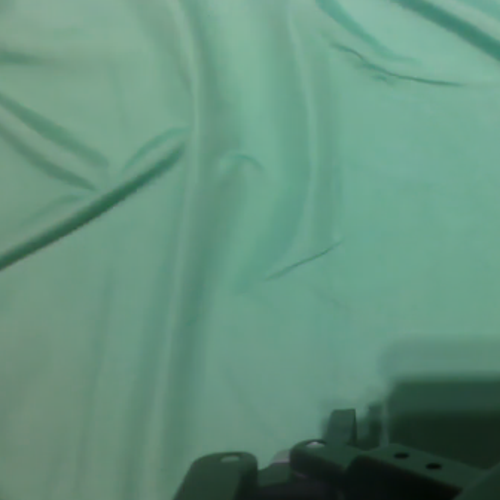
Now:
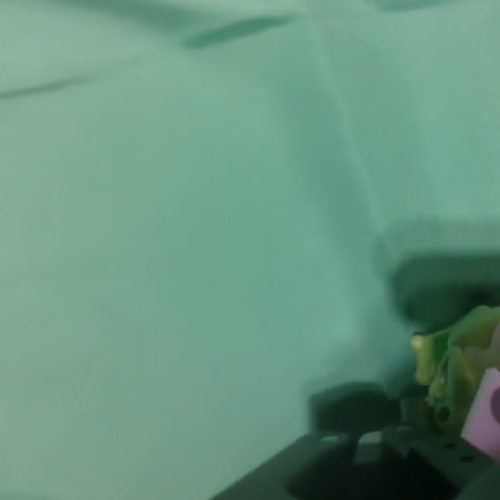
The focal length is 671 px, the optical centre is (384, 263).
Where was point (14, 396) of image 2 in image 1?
[355, 243]
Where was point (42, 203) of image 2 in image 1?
[415, 142]
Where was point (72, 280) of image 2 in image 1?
[412, 190]
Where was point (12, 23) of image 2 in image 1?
[439, 43]
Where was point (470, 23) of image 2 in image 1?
out of view
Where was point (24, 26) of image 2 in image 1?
[444, 46]
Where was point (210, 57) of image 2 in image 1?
out of view
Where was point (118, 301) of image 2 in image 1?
[432, 210]
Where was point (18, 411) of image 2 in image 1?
[353, 252]
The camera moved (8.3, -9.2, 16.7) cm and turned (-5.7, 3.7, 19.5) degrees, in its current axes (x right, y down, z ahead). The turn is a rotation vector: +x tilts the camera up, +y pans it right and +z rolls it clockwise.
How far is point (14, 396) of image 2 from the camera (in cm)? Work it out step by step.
Same point in image 1: (355, 243)
Lens distortion: small
With the camera's turn undone = (355, 243) rotated by (5.7, -3.7, -19.5) degrees = (295, 195)
Parallax in x = 295 - 14 = 281 px
Pixels from centre = 295 - 384 = -89 px
Depth = (focal length × move right - pixels from centre × move ahead) / parallax = (671 × 8.3 - (-89) × 16.7) / 281 = (5569.3 - (-1486.3)) / 281 = 7055.6 / 281 = 25.1 cm
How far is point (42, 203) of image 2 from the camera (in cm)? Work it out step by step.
Same point in image 1: (415, 142)
Lens distortion: small
With the camera's turn undone = (415, 142) rotated by (5.7, -3.7, -19.5) degrees = (318, 77)
Parallax in x = 318 - 42 = 276 px
Pixels from centre = 318 - 384 = -66 px
Depth = (focal length × move right - pixels from centre × move ahead) / parallax = (671 × 8.3 - (-66) × 16.7) / 276 = (5569.3 - (-1102.2)) / 276 = 6671.5 / 276 = 24.2 cm
